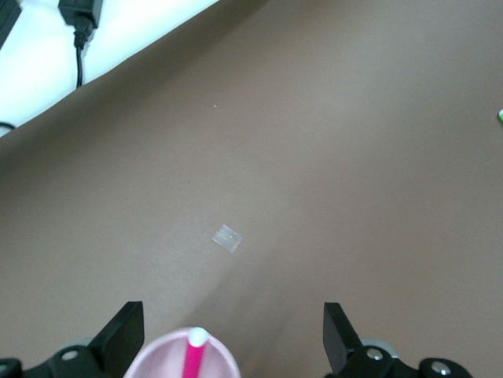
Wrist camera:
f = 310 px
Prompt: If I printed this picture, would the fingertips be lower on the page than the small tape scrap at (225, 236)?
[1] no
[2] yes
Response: [2]

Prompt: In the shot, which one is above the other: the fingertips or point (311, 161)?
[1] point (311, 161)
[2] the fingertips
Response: [1]

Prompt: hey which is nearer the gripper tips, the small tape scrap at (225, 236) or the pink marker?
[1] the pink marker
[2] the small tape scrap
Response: [1]

